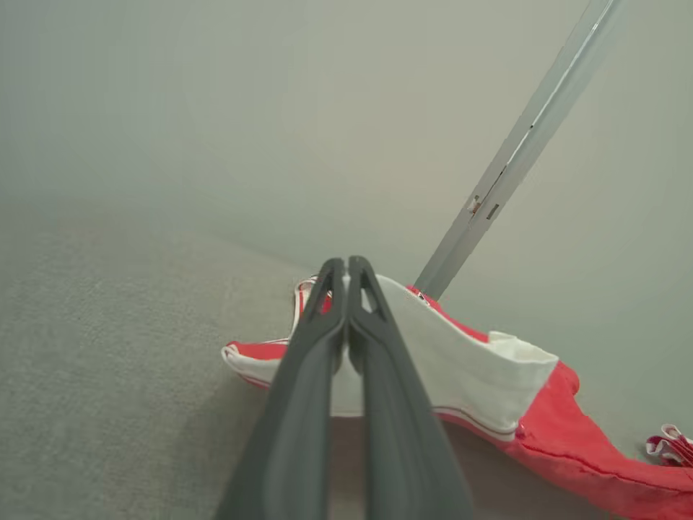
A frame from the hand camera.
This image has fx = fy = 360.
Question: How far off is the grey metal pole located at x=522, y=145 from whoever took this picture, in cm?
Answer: 66.9 centimeters

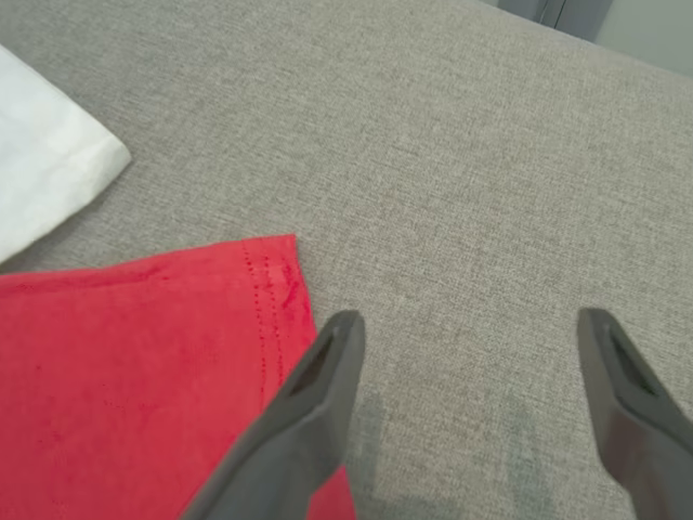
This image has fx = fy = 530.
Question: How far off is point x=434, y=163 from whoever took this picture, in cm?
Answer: 20.9 centimeters

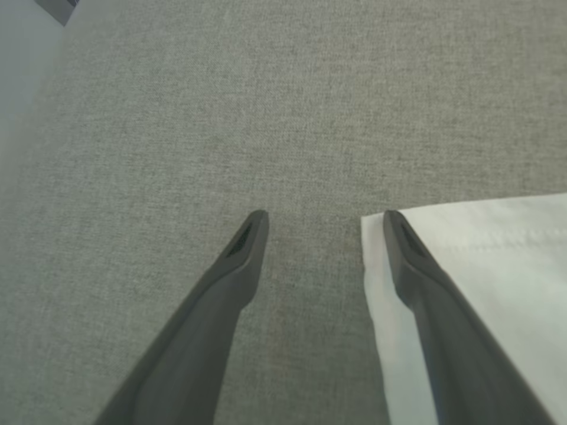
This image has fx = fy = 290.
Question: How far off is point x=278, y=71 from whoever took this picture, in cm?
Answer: 13.9 centimeters

